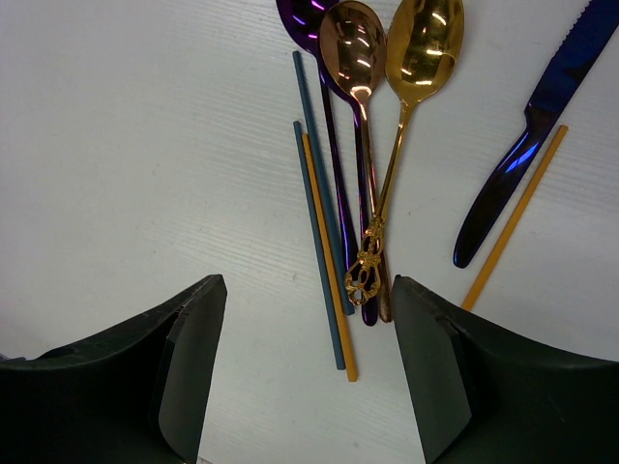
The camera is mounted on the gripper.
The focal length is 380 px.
To avoid the rose-gold spoon at (353, 48), does the gripper go right or left?
left
Based on this photo, does the orange stick at (348, 358) appear right of the end effector? (Y/N)
Y
To get to the purple spoon at (300, 24), what vertical direction in the photo does the orange stick at (348, 358) need to move in?
up
Which direction should the gripper move sideways to give the blue knife at (538, 121) a wide berth?
left
